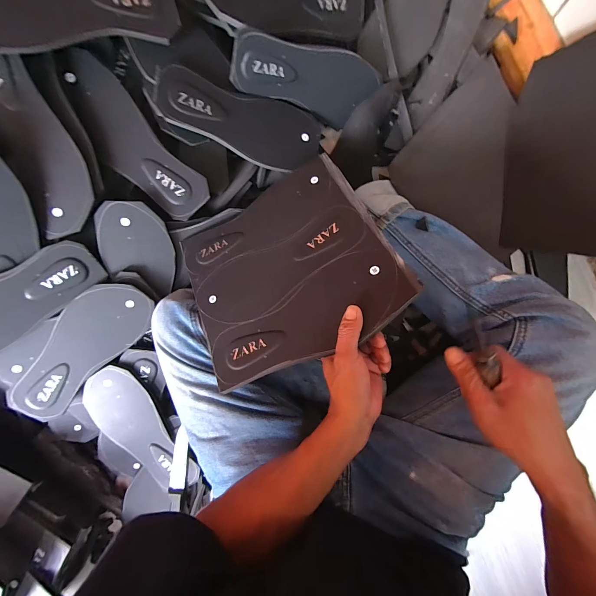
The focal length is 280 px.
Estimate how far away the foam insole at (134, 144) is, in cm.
40.5
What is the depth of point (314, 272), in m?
0.36
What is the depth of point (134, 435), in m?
0.46
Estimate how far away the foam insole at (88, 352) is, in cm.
42.7
